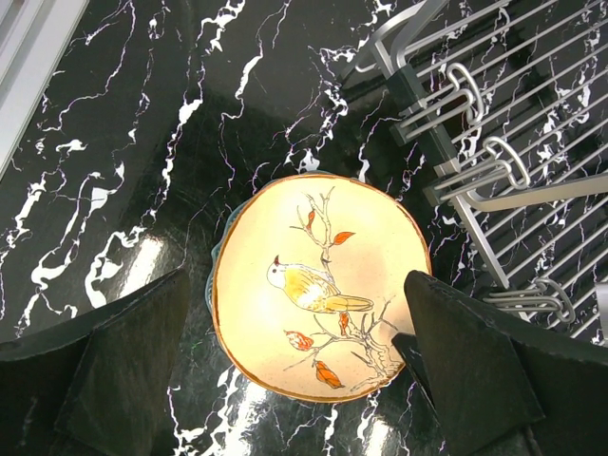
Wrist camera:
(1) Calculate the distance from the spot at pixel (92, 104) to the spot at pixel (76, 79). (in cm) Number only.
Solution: 2.4
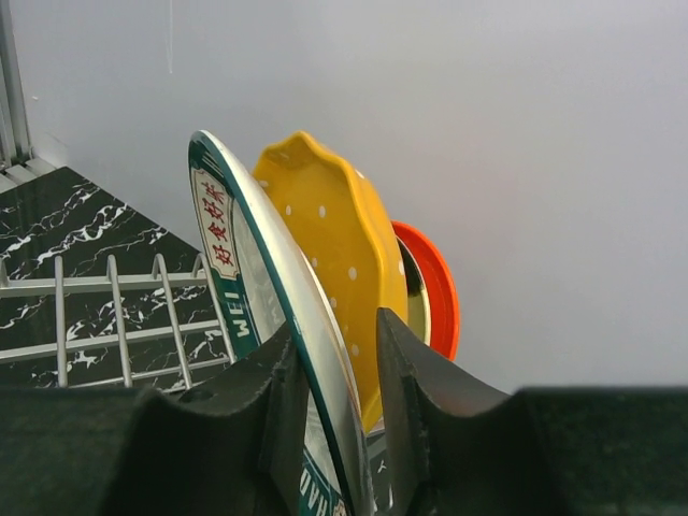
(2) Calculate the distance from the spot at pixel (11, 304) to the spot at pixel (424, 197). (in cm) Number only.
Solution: 46.0
